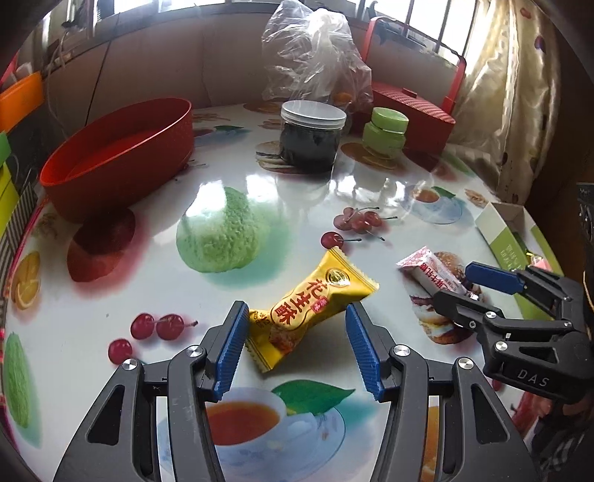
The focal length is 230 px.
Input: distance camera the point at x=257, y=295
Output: 14.1 centimeters
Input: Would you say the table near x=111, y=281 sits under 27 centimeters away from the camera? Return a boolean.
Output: True
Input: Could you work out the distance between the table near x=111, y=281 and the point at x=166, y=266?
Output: 4.9 centimeters
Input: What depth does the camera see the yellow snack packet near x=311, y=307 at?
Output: 11.7 centimeters
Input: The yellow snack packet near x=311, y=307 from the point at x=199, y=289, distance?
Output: 7.4 centimeters
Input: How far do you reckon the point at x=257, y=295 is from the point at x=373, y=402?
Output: 9.9 centimeters
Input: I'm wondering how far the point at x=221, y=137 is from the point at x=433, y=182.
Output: 29.3 centimeters
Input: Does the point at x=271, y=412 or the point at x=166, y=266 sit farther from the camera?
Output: The point at x=166, y=266
